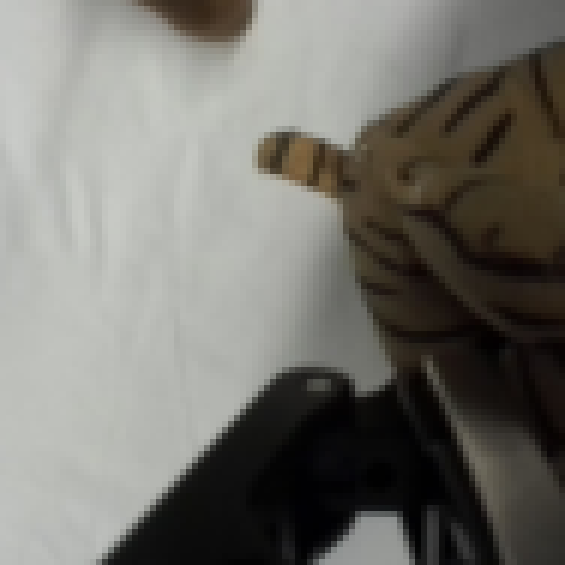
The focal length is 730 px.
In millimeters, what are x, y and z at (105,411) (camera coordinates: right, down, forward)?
(-86, 64, 382)

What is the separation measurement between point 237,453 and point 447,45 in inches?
10.90

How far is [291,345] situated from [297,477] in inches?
10.16

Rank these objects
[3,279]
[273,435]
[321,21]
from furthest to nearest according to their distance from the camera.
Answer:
1. [3,279]
2. [321,21]
3. [273,435]

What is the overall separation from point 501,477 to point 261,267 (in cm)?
27.6

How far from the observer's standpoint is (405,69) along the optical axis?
0.334 m

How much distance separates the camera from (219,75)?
13.64 inches

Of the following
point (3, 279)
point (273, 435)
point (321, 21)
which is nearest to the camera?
point (273, 435)

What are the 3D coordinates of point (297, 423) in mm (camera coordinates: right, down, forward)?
(3, 21, 108)

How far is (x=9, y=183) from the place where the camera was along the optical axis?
0.368 meters

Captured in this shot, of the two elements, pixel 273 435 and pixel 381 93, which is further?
pixel 381 93

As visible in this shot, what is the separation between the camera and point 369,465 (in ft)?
0.364

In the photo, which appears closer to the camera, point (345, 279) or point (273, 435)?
point (273, 435)

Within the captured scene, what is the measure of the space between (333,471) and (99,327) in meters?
0.282

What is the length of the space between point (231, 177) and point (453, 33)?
0.413 ft

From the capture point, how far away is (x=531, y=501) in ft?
0.270

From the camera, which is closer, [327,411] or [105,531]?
[327,411]

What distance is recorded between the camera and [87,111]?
0.357 meters

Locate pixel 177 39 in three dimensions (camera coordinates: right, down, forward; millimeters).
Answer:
(-48, -115, 346)

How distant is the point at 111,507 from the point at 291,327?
13.1cm

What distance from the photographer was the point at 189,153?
0.355 metres

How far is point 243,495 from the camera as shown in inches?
3.74

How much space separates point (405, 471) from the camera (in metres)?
0.109
